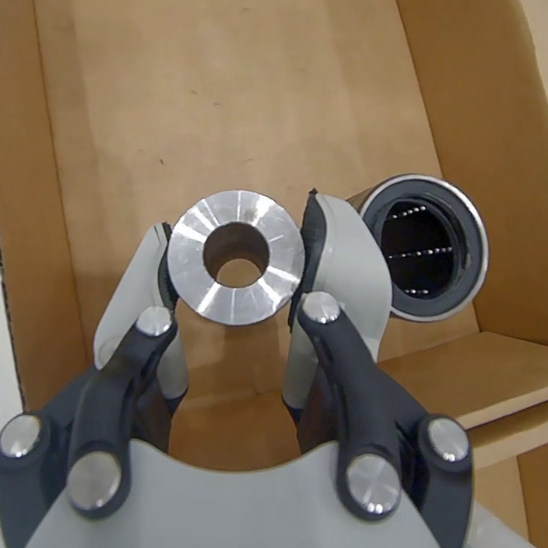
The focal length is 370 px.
1. How wide does the hand have to open to take the hollow metal cylinder bearing located at column 237, row 224 (centimetres)?
approximately 3.9 centimeters
2. Camera-to-hollow metal cylinder bearing located at column 237, row 224 range (centimetres)?
approximately 11.0 centimeters
